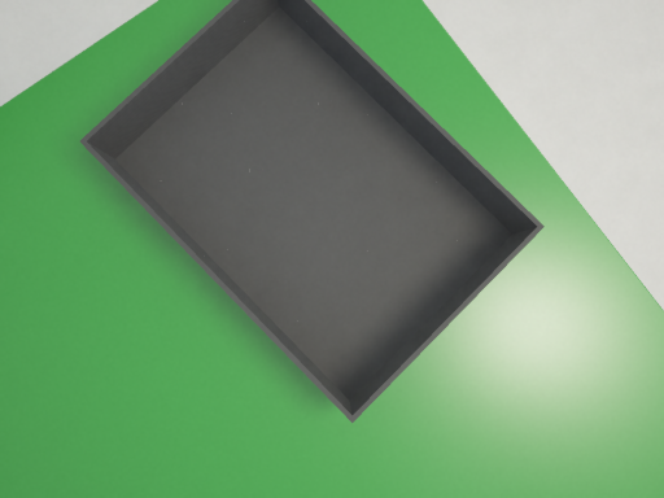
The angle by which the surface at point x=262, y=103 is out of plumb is 90 degrees.
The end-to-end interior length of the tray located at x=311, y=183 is 27 cm.
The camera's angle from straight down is 5 degrees.
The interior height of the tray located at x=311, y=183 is 5 cm.
